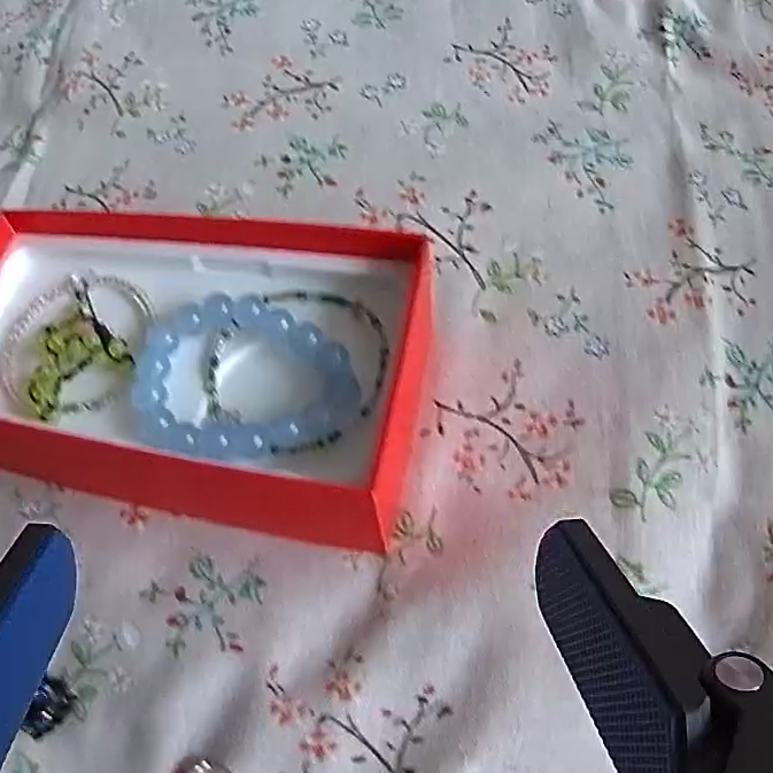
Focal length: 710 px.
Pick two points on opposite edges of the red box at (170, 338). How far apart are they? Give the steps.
Actual span ≈ 10.5 cm
Edges: (143, 504), (191, 216)
Apparent span = sqrt((191 - 143)^2 + (504 - 216)^2) = 292 px
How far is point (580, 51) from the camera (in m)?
0.325
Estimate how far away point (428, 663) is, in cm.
20.0
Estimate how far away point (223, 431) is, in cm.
21.8
